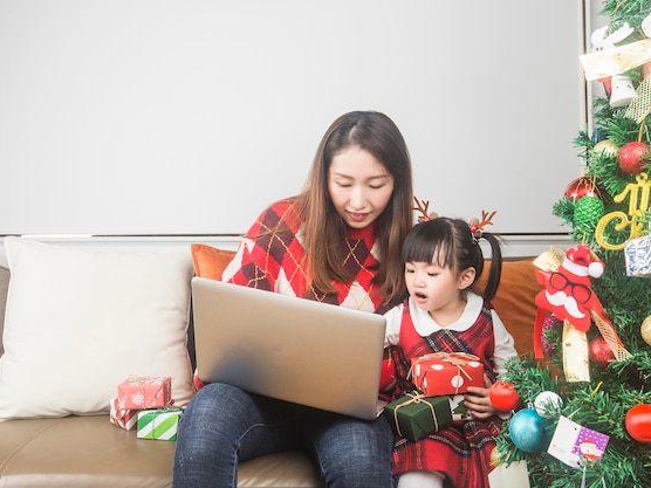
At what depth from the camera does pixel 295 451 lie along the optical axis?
137 cm

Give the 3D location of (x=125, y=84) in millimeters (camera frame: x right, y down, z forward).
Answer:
(-665, -531, 2116)

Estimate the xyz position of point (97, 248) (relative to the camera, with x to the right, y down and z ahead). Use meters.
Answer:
(-0.76, 0.02, 2.13)

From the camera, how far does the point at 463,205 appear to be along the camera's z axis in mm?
2140

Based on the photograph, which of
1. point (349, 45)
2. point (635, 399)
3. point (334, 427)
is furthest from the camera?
point (349, 45)

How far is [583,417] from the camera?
1.05 m

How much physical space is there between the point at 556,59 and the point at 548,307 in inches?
51.8

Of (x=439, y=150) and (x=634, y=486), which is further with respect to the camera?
(x=439, y=150)

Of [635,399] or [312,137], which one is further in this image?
[312,137]

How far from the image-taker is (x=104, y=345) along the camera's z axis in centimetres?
164

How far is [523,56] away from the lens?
2.13 m

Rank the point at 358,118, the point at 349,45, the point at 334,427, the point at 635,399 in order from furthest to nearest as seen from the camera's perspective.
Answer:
the point at 349,45, the point at 358,118, the point at 334,427, the point at 635,399

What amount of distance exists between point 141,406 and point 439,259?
30.5 inches

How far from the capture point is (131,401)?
148cm

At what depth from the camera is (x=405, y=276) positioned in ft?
4.93

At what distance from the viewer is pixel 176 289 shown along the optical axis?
1.77 meters

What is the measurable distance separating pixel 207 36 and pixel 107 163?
0.54 metres

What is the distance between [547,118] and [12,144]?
180cm

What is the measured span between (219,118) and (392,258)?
2.91 ft

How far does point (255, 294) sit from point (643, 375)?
2.17 feet

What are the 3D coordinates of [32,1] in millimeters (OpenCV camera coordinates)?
(-975, -806, 2116)

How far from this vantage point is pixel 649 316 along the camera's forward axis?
3.35ft

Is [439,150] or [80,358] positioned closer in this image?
[80,358]
